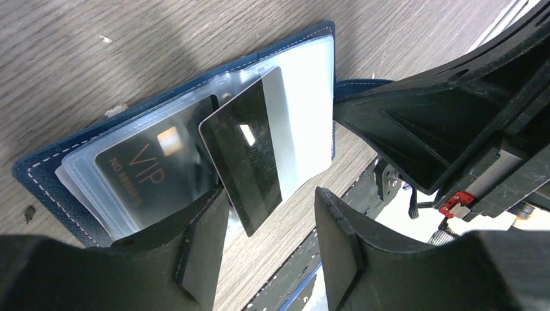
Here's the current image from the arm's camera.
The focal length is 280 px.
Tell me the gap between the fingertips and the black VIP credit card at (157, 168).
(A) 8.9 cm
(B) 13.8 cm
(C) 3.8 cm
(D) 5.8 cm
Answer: (D)
